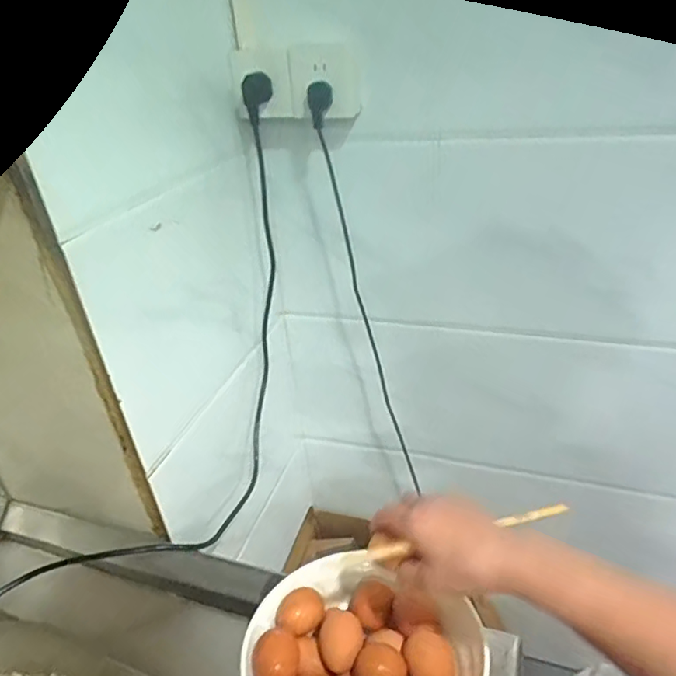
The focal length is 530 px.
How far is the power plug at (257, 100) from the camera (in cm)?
70.6
